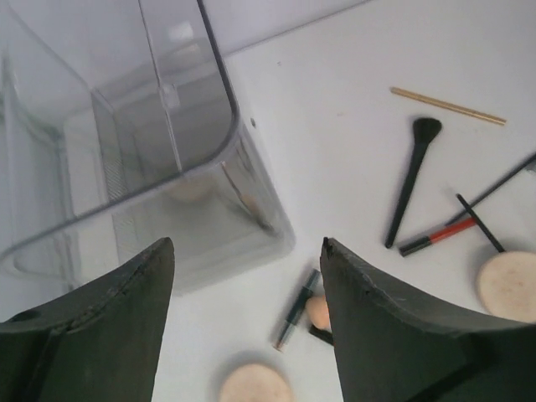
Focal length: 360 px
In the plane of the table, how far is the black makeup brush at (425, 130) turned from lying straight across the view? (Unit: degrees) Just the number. 72
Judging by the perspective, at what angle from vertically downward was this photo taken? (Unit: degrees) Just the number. 20
